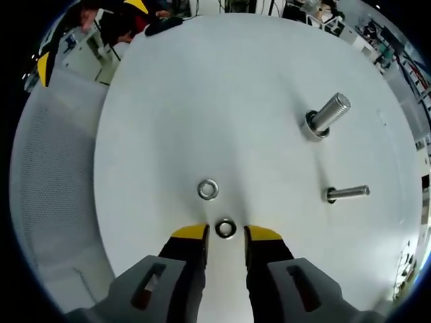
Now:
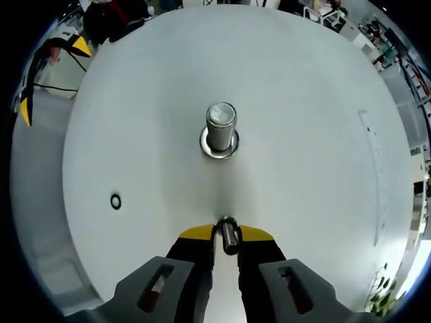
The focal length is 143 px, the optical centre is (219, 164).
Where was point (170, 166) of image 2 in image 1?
[273, 146]
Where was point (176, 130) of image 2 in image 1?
[271, 113]
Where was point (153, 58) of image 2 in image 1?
[215, 49]
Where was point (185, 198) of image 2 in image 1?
[292, 176]
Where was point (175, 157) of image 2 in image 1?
[277, 137]
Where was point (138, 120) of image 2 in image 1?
[223, 100]
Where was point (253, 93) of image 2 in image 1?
[317, 91]
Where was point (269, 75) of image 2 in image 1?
[320, 78]
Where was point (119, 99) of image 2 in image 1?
[187, 80]
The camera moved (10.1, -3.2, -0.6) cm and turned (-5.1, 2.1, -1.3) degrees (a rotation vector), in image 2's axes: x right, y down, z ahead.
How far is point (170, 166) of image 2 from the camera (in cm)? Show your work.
In image 1: (273, 146)
Lens distortion: small
Corrected for the turn = (273, 146) rotated by (5.1, -2.1, 1.3) degrees = (268, 134)
Disparity in x = 268 - 170 = 98 px
Pixels from centre = 268 - 219 = 49 px
Depth = (focal length × move right - pixels from centre × move ahead) / disparity = (143 × 10.1 - 49 × (-0.6)) / 98 = (1444.3 - (-29.4)) / 98 = 1473.7 / 98 = 15.0 cm
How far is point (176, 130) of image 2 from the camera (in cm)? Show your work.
In image 1: (271, 113)
Lens distortion: too large to triangulate
Estimated depth ≈ 14.8 cm
